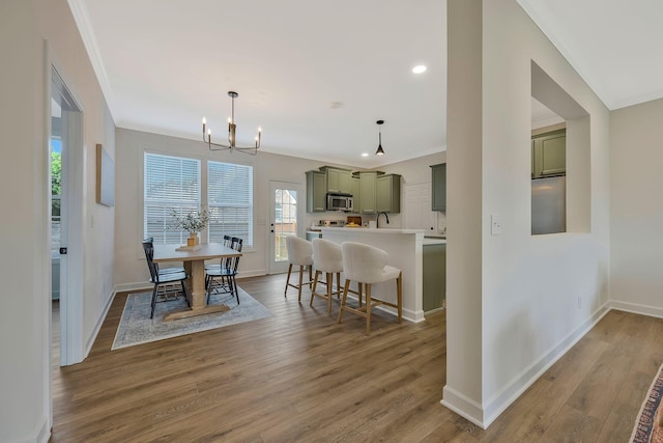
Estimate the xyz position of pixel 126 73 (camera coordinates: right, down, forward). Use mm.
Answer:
(-2162, -1565, 2896)

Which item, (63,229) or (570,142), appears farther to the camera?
(570,142)

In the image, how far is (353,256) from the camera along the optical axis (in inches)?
112

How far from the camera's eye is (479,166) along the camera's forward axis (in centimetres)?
153

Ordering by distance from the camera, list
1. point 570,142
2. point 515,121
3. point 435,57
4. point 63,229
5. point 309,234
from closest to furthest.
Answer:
point 515,121 → point 63,229 → point 435,57 → point 570,142 → point 309,234

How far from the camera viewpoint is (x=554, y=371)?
2.07 metres

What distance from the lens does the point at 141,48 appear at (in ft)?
8.11

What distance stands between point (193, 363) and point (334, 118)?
11.5 feet

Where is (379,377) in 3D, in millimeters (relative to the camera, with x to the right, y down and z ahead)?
(353, 1138, 2008)

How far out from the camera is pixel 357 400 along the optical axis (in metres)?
1.74

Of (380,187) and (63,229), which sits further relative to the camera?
(380,187)

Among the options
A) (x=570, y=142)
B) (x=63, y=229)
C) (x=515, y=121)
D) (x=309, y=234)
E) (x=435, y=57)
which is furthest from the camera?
(x=309, y=234)

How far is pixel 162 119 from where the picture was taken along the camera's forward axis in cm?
424

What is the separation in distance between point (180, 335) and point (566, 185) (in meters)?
4.55

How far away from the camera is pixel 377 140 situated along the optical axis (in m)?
5.25

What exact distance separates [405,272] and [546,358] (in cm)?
142

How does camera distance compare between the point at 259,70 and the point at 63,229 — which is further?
the point at 259,70

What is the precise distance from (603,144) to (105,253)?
6265 mm

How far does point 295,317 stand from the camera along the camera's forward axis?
320 cm

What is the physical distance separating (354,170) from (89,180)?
5568 mm

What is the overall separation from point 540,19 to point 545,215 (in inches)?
98.7

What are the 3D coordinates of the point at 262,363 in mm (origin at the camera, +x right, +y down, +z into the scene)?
(-553, 1140, 2201)

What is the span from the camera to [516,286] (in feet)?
5.84
